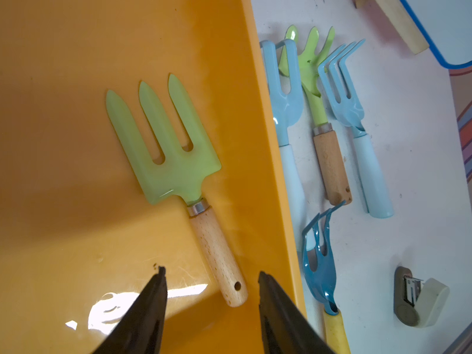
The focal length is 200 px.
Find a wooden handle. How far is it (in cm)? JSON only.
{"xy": [205, 224], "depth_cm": 16.3}
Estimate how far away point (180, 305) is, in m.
0.170
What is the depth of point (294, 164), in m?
0.203
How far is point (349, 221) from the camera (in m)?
0.252
